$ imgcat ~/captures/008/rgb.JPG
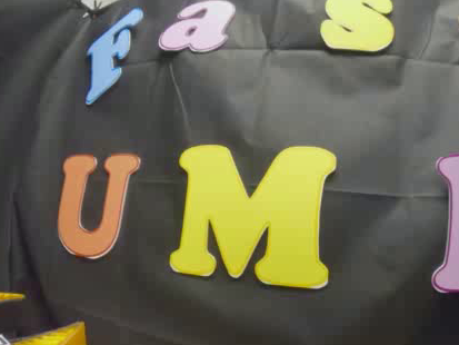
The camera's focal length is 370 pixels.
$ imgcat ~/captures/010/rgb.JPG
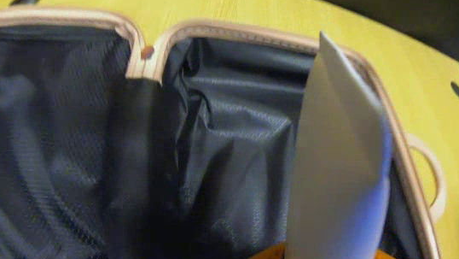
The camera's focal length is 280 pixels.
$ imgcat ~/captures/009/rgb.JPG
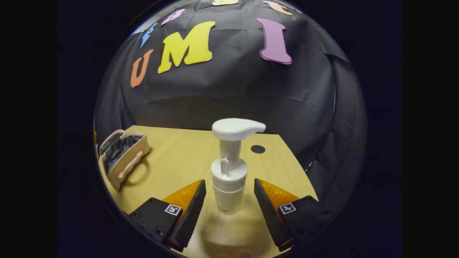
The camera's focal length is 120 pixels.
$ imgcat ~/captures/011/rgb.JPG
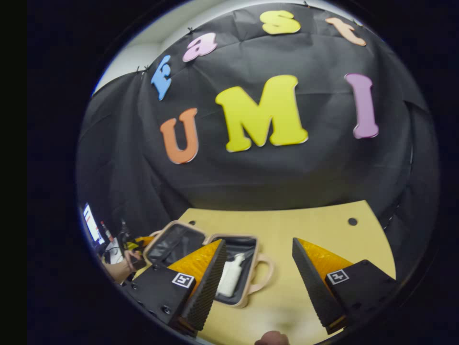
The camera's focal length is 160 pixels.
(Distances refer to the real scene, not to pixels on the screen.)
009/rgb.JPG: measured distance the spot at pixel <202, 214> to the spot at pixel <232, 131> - 229 mm
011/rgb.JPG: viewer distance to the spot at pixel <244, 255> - 490 mm
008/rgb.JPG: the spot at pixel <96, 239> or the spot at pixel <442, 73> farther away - the spot at pixel <96, 239>
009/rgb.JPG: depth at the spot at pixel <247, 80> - 480 mm
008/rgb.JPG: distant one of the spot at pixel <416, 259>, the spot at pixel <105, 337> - the spot at pixel <105, 337>
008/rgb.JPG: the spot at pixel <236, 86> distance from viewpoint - 864 mm
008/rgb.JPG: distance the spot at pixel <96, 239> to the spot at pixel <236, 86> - 555 mm
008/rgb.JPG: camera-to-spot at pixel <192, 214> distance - 809 mm
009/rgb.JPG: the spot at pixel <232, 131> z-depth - 99 mm
